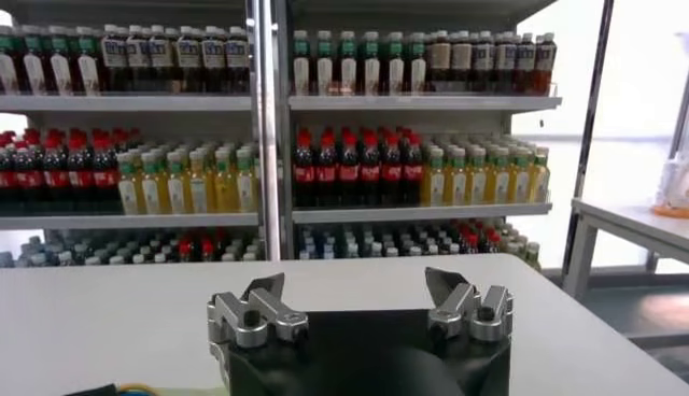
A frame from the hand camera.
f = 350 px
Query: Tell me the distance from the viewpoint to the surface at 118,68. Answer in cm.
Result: About 105.1 cm
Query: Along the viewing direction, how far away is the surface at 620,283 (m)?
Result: About 2.067 m
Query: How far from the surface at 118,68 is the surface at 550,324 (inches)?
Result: About 49.4 in
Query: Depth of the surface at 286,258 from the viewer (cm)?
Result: About 108.7 cm
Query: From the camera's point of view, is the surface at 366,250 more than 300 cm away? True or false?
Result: False
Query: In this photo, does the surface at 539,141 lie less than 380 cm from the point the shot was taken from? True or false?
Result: True
